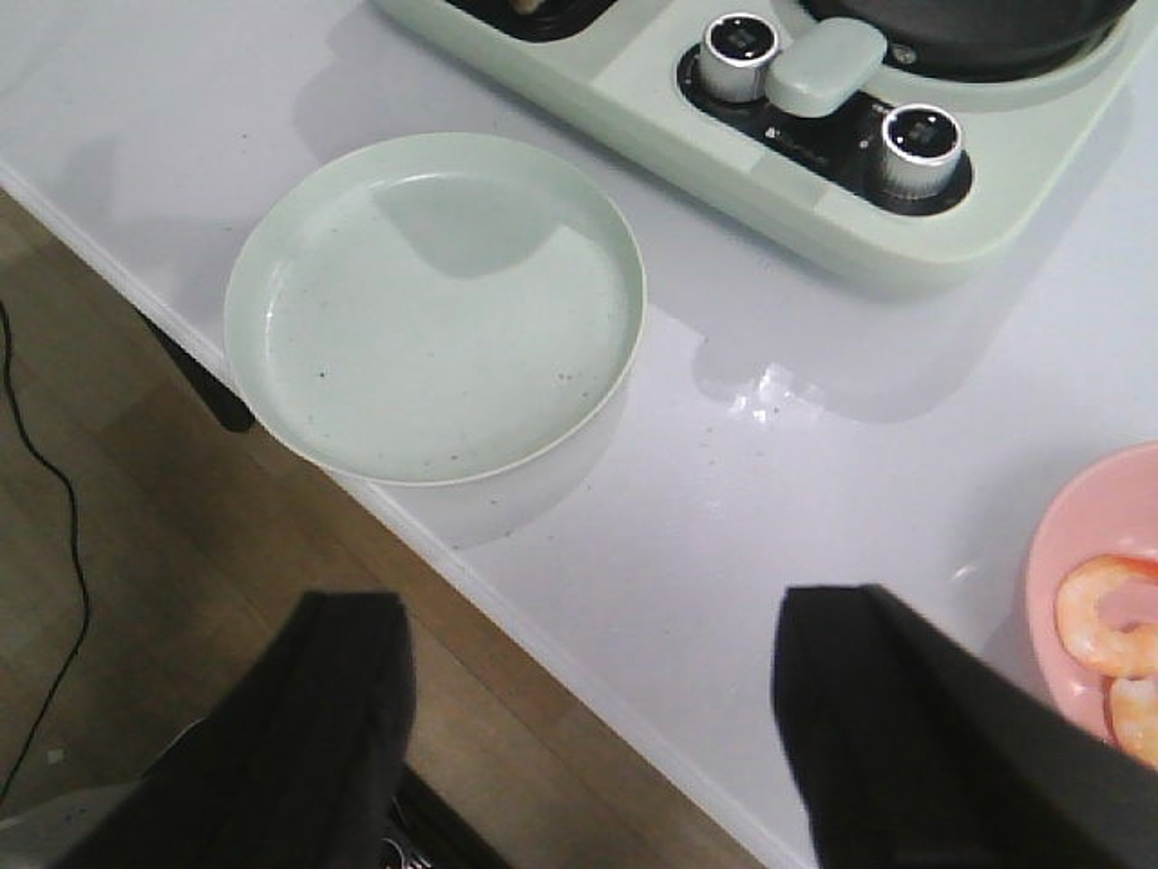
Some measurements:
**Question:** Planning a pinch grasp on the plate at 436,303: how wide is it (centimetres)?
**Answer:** 18.5 centimetres, roughly.

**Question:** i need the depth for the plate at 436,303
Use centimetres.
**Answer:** I'd estimate 41.0 centimetres.

